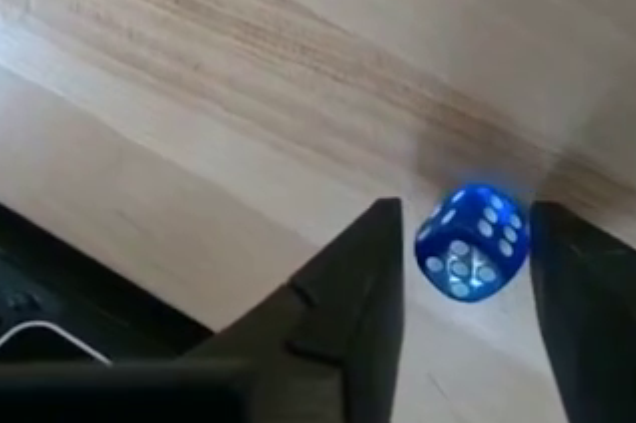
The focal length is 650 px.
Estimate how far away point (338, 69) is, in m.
0.101
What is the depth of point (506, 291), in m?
0.110
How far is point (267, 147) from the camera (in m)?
0.112
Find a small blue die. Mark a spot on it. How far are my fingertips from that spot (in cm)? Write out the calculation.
Where the fingertips would meet: at (478, 228), depth ≈ 10.9 cm
Small blue die: at (474, 243), depth ≈ 9.5 cm
Forward = object depth - fingertip depth = 9.5 - 10.9 = -1.4 cm
Right of the fingertips ≈ -0.2 cm
Down from the fingertips ≈ 0.0 cm
Distance = √(forward² + right² + down²) = √((-1.4)² + (-0.2)² + 0.0²) = 1.4 cm
